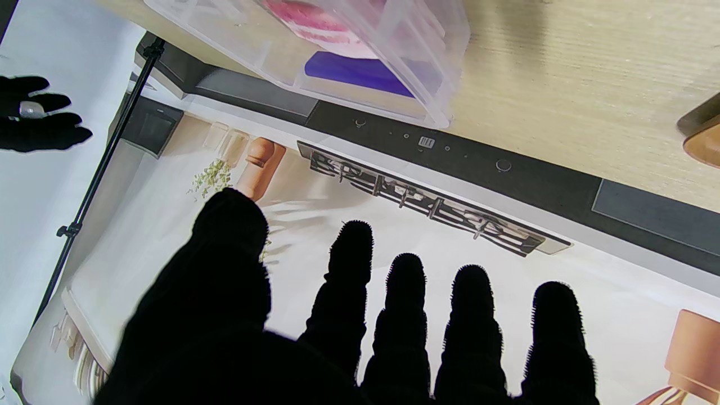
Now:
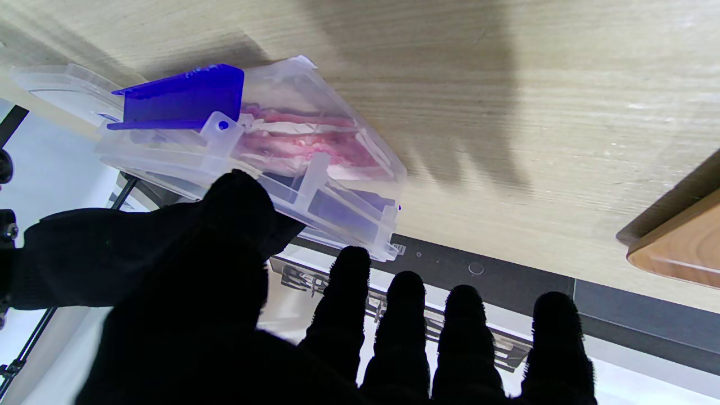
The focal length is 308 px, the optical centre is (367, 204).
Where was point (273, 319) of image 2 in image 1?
[303, 199]
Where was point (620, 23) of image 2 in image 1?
out of view
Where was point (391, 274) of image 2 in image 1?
[417, 167]
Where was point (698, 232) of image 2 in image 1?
out of view
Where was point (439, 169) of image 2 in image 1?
[509, 31]
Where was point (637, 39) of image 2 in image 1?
out of view
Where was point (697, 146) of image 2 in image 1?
out of view
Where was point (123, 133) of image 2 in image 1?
out of view
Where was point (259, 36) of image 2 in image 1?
out of view
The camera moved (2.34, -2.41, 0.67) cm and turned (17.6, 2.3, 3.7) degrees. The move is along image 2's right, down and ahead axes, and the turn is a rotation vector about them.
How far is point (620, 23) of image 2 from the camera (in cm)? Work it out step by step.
In image 1: out of view, so can't triangulate
Estimated depth ≈ 7.7 cm
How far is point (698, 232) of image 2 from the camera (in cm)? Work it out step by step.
In image 1: out of view, so can't triangulate
Estimated depth ≈ 14.7 cm
